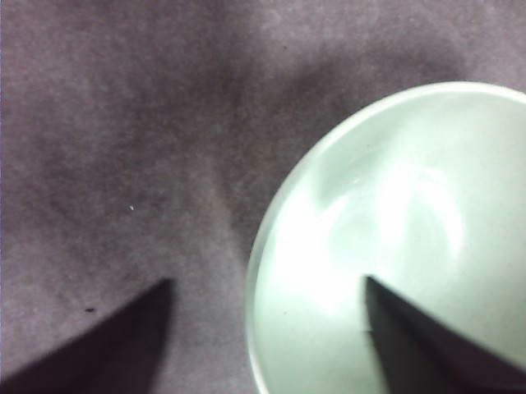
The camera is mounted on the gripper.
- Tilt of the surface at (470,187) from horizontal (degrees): 47°
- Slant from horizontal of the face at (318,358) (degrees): 57°
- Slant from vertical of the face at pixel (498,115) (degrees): 34°
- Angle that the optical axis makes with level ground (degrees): 80°
